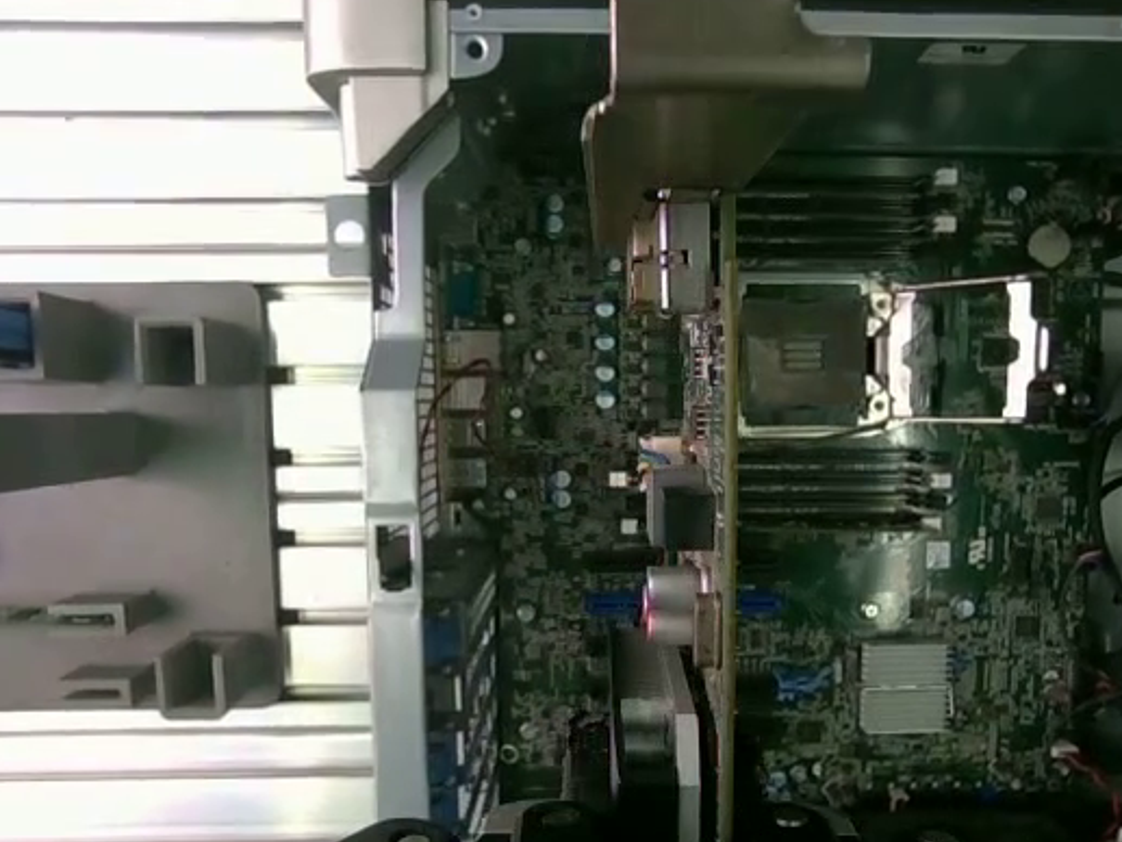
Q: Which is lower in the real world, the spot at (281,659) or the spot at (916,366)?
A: The spot at (281,659).
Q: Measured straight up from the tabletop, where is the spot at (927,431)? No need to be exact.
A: Around 2 centimetres.
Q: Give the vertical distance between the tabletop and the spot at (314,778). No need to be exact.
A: Around 0 centimetres.
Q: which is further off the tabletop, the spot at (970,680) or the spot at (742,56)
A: The spot at (742,56).
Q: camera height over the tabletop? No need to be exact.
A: Around 42 centimetres.
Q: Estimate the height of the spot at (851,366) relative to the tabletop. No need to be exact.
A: Around 2 centimetres.
